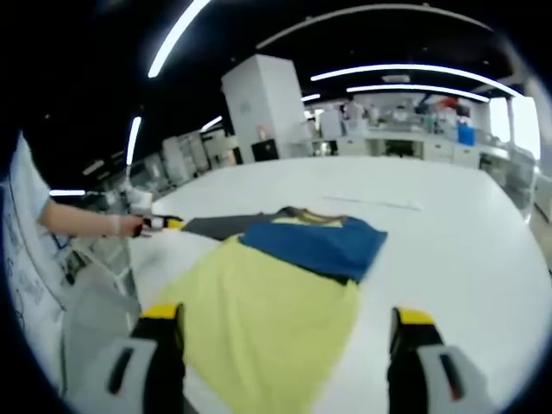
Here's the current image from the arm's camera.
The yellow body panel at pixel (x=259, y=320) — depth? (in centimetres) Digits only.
23.1

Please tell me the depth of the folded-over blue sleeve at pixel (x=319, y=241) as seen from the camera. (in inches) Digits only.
13.6

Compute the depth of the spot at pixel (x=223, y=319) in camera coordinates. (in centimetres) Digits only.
24.0

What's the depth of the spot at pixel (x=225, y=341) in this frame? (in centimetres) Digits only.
20.5

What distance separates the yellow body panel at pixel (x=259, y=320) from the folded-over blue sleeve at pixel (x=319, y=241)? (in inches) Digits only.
7.4

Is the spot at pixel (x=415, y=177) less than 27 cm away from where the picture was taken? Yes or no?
No.

